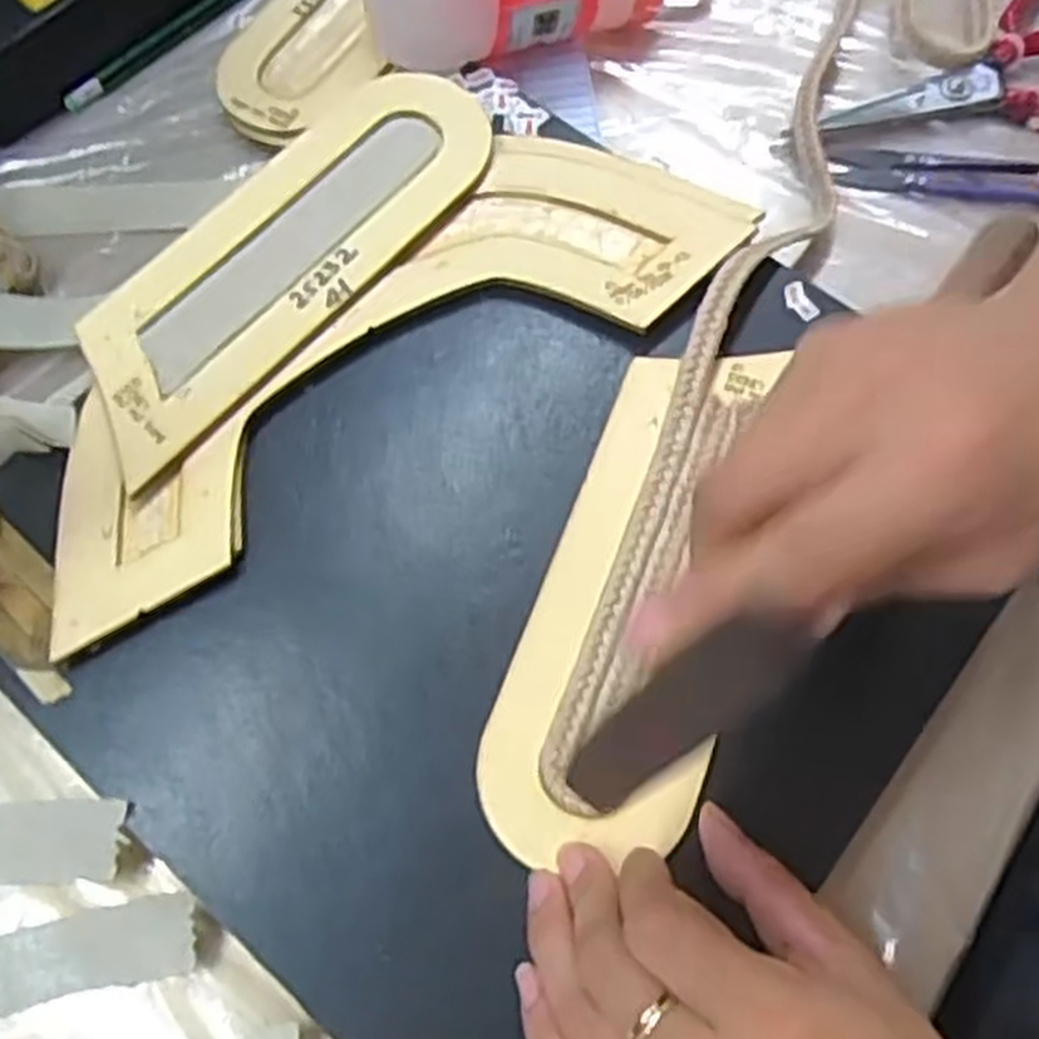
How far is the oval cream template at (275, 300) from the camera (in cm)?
38.1
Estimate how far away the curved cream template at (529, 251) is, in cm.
36.4
